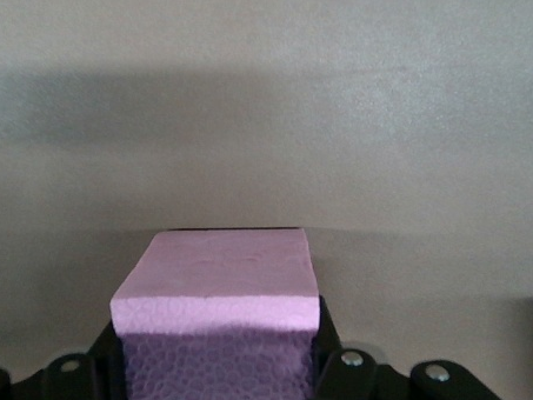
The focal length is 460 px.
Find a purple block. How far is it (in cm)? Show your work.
Pixel: (217, 310)
Endpoints: (115, 330), (317, 330)
Apparent size = 317 - 115 = 202 px
Real size ≈ 5.7 cm
Depth = focal length · real size / apparent size = 460 · 5.7 / 202 = 13.0 cm
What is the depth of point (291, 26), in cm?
18.0
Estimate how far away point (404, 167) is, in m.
0.19
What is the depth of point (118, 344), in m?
0.13
